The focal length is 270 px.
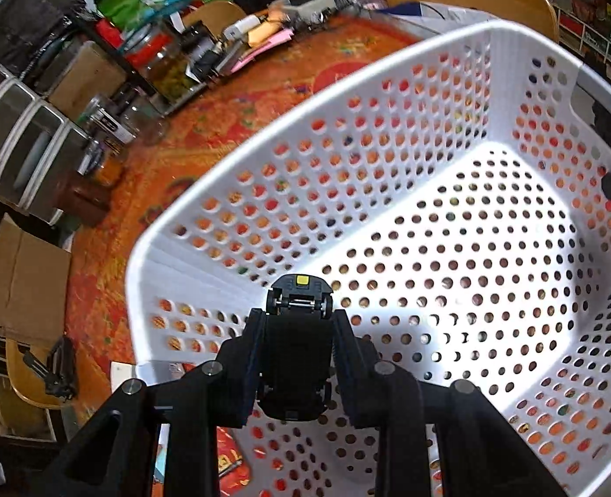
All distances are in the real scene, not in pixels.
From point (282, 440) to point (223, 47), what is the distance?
580mm

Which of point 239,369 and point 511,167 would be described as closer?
point 239,369

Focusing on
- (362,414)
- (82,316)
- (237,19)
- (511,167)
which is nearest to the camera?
(362,414)

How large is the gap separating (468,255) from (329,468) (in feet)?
0.614

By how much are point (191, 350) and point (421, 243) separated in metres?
0.173

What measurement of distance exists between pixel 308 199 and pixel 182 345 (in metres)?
0.115

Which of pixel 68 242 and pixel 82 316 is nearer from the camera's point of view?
pixel 82 316

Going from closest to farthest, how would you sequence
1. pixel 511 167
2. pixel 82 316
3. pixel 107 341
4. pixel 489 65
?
pixel 489 65 → pixel 511 167 → pixel 107 341 → pixel 82 316

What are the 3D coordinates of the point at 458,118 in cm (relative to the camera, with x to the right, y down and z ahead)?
(11.8, -9.9, 16.6)

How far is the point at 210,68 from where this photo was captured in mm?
388

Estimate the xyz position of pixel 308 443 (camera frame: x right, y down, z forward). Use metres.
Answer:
(0.003, 0.139, 0.157)

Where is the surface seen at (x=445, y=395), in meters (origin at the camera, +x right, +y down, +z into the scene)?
(0.045, 0.047, 0.069)

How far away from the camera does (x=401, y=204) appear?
0.208m

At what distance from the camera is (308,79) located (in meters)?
0.342

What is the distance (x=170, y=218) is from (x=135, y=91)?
0.430m

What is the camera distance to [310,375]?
108 mm

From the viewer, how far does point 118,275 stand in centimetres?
34.0

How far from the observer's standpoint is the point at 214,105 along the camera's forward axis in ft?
1.330

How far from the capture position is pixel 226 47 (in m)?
0.391

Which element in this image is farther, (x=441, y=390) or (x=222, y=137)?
(x=222, y=137)

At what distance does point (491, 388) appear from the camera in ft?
0.451

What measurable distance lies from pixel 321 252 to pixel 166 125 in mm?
435

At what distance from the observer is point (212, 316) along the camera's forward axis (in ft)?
0.536
